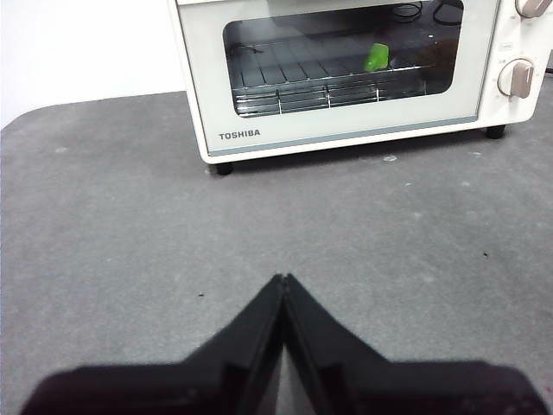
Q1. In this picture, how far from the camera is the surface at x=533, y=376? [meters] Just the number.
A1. 0.22

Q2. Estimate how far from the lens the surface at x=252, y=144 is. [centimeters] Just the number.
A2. 41

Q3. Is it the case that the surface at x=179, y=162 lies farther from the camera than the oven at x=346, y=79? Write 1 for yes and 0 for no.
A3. 1

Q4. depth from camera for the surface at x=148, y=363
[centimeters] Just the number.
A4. 25

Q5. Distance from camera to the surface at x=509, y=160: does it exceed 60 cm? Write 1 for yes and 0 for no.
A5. 0

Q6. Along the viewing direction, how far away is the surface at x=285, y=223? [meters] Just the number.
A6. 0.36

